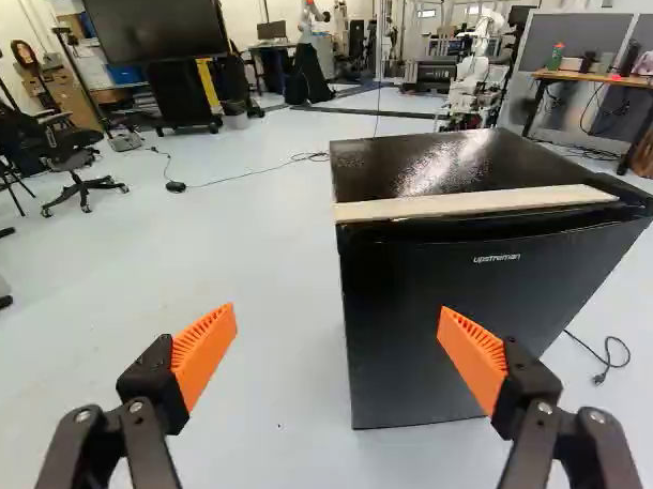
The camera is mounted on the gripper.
Operator: Depth reading at the fridge @ (405, 319)?
Options: 46.2 centimeters | 95.0 centimeters
Robot: 46.2 centimeters
Operator: What's the range from the camera to the pale strip @ (469, 203)?
Options: 38.1 centimeters | 11.4 centimeters | 6.3 centimeters | 20.9 centimeters
Robot: 38.1 centimeters
Operator: How far away does point (501, 188) sit from the point where this was shot?
Options: 90.2 centimeters | 133.9 centimeters | 60.8 centimeters | 41.0 centimeters
Robot: 41.0 centimeters
Operator: What depth would a depth sensor at the camera report for point (294, 319)?
Options: 208.5 centimeters | 69.8 centimeters | 360.5 centimeters | 120.6 centimeters
Robot: 120.6 centimeters
